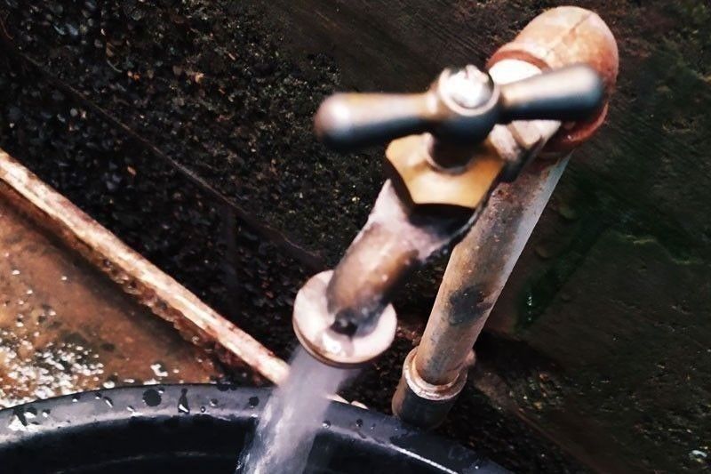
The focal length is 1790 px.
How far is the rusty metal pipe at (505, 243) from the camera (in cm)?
46.3
